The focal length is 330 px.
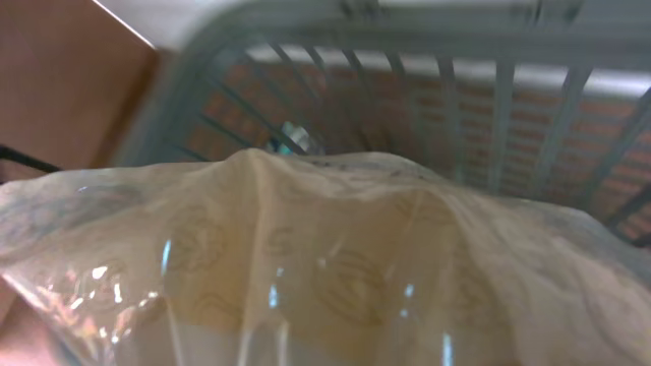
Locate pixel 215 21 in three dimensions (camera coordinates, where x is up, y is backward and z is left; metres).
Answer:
(0.143, -0.292, 0.096)

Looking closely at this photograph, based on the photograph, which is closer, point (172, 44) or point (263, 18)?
point (263, 18)

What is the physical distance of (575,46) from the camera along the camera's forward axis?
165 mm

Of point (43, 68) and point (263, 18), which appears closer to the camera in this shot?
point (263, 18)

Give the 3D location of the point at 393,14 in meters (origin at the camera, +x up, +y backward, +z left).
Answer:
(0.106, -0.207, -0.044)

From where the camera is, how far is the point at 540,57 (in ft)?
0.579

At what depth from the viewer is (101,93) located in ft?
2.604

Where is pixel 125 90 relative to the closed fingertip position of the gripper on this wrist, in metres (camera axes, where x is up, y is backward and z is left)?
(0.268, -0.744, 0.504)

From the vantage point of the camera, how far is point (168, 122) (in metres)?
0.279

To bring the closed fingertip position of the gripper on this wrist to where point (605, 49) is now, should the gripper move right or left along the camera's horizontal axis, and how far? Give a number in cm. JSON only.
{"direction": "right", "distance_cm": 14.1}

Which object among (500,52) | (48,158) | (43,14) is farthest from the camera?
(48,158)

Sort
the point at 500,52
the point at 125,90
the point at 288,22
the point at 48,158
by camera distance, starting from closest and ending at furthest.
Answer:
the point at 500,52 < the point at 288,22 < the point at 48,158 < the point at 125,90

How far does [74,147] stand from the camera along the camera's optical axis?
779 millimetres

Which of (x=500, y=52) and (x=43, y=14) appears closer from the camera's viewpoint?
(x=500, y=52)

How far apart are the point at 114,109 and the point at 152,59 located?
162 mm

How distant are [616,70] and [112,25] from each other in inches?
37.11

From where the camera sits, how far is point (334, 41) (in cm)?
24.3

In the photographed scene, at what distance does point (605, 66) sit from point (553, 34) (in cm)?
3.7

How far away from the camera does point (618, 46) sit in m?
0.160

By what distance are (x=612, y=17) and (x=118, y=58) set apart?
3.083ft

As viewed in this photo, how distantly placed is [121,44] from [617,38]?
942 mm

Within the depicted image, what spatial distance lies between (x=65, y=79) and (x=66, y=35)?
3.73 inches

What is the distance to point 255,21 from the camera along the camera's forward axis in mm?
277

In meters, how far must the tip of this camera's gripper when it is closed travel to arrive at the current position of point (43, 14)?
0.895

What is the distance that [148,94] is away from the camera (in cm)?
81.4

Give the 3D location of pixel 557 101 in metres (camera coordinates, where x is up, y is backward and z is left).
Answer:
(0.051, -0.204, -0.147)
